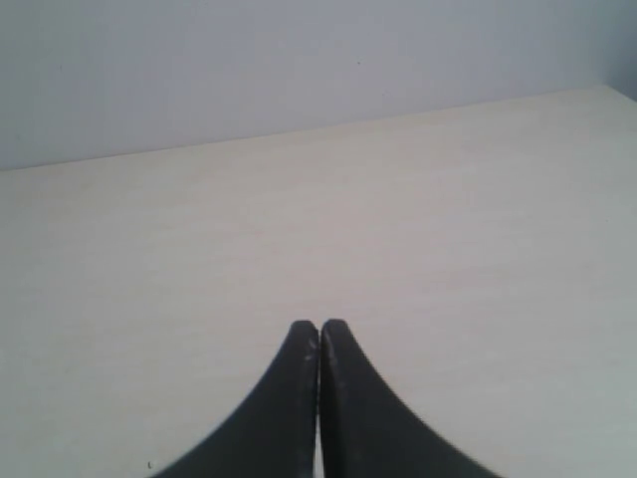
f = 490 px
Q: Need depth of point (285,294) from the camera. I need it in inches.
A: It's roughly 16.0 in from the lens.
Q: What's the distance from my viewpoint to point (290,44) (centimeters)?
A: It's 61.6 cm away.
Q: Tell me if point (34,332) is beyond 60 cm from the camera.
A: no
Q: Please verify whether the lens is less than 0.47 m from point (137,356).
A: yes
